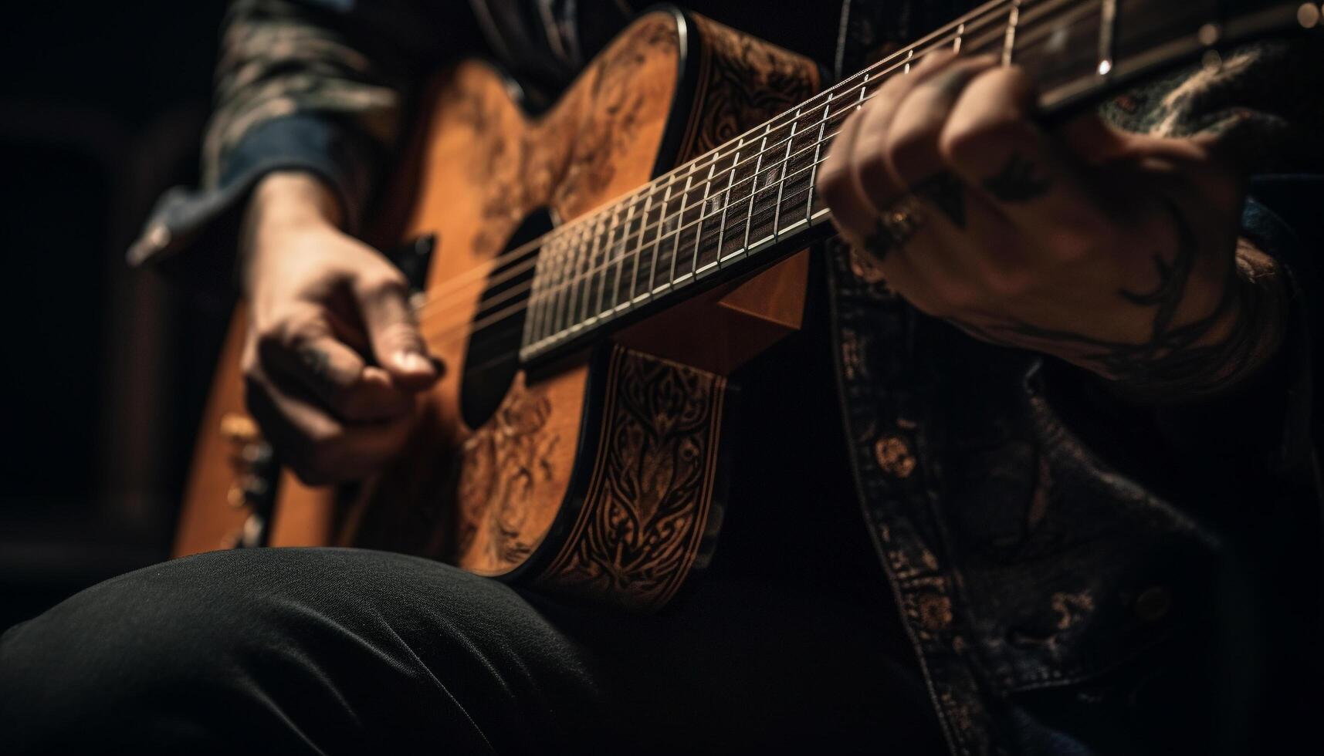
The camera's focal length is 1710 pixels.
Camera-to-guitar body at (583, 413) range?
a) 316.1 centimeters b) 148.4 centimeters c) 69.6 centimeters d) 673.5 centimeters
c
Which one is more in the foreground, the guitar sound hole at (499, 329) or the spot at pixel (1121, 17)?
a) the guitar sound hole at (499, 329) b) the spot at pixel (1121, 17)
b
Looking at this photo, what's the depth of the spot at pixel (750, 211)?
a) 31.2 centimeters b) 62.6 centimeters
b
